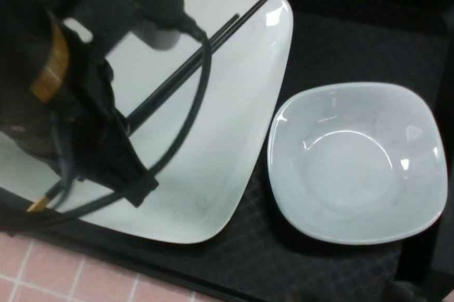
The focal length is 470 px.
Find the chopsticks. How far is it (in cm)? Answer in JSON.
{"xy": [176, 78], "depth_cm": 42.1}
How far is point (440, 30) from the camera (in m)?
0.415
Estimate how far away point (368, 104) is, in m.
0.380
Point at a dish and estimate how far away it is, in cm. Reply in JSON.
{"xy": [356, 161], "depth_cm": 39.2}
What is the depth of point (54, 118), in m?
0.243
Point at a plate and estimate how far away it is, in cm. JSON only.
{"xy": [207, 172], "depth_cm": 39.9}
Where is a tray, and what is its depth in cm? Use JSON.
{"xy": [317, 47], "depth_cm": 42.3}
